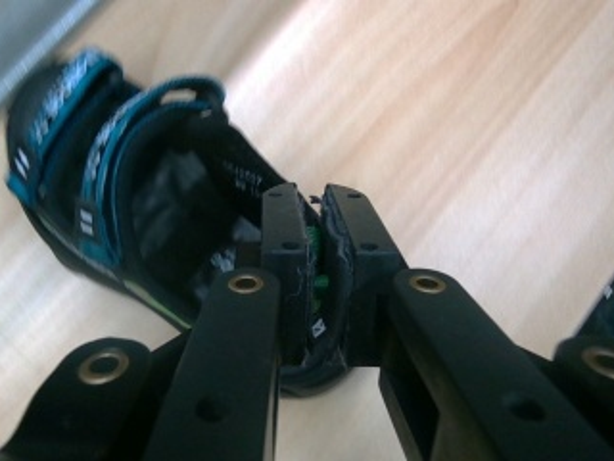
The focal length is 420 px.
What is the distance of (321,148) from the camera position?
212 mm

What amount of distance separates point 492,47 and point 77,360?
9.56 inches

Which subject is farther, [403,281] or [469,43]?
[469,43]

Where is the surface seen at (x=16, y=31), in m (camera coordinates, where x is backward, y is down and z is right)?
(-0.214, -0.107, -0.157)

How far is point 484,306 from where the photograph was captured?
203 millimetres

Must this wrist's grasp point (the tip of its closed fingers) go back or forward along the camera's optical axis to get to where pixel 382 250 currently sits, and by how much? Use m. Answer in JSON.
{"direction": "back", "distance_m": 0.019}

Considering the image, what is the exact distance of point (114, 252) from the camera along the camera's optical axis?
137mm

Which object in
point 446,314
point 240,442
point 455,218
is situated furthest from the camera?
point 455,218

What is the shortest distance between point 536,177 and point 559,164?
0.047 feet

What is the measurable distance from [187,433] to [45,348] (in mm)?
181

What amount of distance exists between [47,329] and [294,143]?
15.0cm

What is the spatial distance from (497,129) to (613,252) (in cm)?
8.1

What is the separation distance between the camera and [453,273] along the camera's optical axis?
0.672 feet

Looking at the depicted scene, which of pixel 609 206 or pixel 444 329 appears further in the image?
pixel 609 206

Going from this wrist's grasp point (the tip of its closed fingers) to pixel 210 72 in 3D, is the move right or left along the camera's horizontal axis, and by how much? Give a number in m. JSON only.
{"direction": "left", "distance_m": 0.049}

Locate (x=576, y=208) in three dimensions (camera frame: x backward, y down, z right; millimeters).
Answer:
(-214, -11, 133)

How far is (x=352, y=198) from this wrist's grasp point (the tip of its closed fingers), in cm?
1.9

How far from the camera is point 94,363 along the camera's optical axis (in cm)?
6.0

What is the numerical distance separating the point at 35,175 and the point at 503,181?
209 mm

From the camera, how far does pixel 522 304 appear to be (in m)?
0.20

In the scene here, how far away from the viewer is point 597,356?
65 mm

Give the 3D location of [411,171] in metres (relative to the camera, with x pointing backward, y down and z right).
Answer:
(-0.212, -0.029, 0.052)

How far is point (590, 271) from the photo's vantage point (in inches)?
8.21

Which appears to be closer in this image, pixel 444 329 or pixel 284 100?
pixel 444 329

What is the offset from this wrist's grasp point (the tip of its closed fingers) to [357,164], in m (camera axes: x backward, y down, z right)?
(-0.104, -0.029, 0.027)

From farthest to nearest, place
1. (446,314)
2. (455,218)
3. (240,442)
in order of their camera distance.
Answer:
(455,218), (446,314), (240,442)

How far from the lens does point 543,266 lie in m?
0.21
